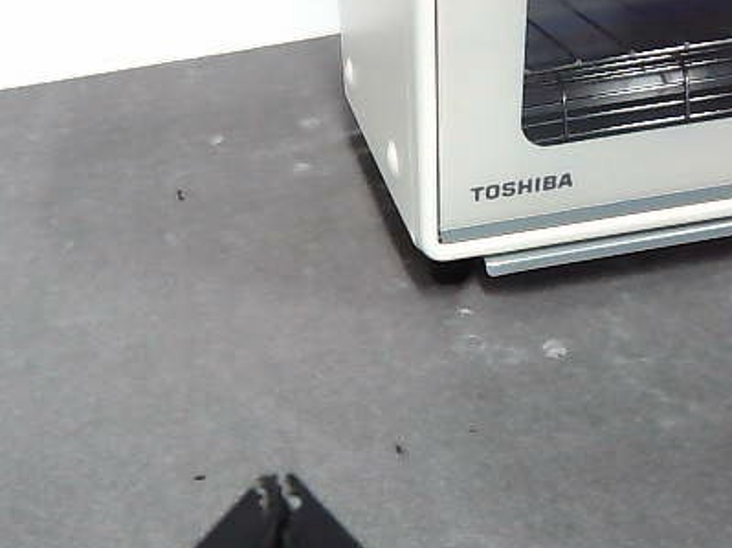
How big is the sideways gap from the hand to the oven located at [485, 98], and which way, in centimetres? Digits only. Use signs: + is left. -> -7.8
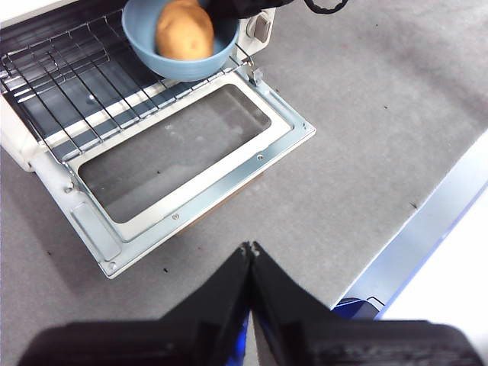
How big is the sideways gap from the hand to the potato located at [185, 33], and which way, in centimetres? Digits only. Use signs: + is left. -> 6.5
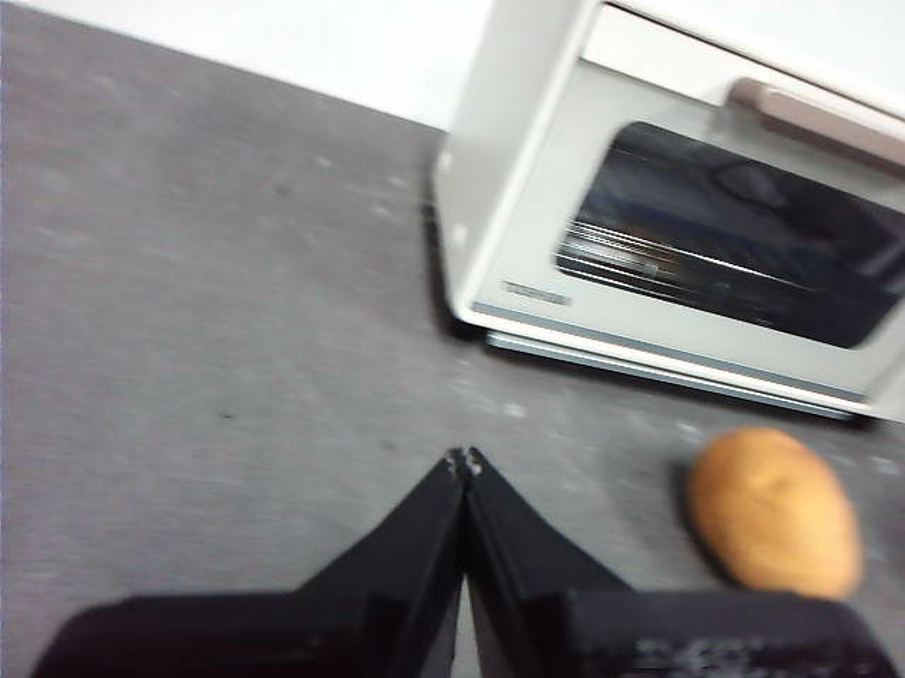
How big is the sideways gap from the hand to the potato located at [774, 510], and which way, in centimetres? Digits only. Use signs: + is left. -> -13.8
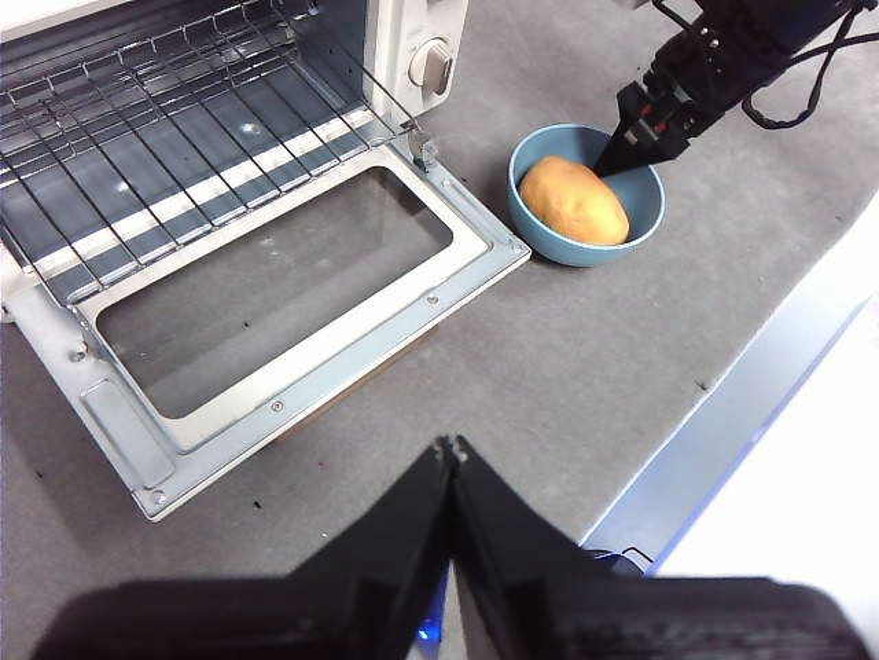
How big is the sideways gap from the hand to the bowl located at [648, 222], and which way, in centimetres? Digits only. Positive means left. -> -14.7
